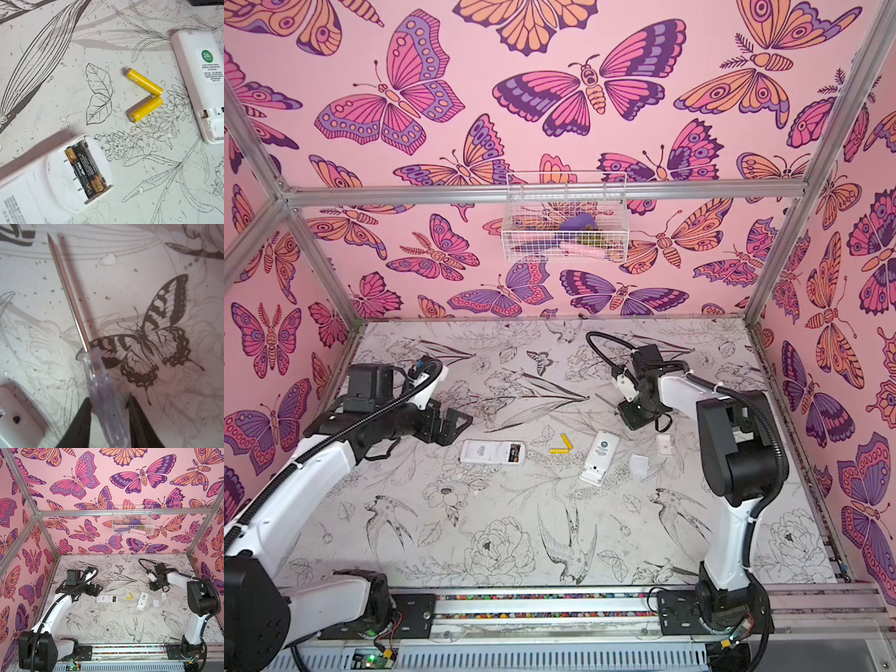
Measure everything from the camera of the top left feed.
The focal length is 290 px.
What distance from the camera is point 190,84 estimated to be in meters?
0.38

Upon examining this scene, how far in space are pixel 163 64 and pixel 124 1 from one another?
0.287 ft

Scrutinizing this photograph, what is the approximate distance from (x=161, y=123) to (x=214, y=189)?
0.08 metres

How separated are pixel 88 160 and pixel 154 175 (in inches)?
3.20

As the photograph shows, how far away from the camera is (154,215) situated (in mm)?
319

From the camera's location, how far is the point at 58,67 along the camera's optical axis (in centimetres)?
30.7

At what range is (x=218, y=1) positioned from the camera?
417 millimetres

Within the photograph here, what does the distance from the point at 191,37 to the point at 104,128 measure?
15.9cm

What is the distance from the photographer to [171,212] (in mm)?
329

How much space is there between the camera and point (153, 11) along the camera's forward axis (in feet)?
1.31

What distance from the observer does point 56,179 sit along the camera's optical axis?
258mm

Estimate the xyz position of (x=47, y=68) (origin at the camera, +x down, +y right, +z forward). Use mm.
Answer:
(-43, -69, 300)

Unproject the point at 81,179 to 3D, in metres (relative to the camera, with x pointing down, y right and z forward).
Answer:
(0.057, -0.031, 0.274)

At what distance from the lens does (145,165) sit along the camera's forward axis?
32.9cm

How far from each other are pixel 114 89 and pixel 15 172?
0.472ft

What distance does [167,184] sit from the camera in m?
0.34

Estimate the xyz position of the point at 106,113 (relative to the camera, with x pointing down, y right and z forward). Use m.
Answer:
(0.001, -0.009, 0.322)

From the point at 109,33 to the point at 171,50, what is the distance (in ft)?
0.28
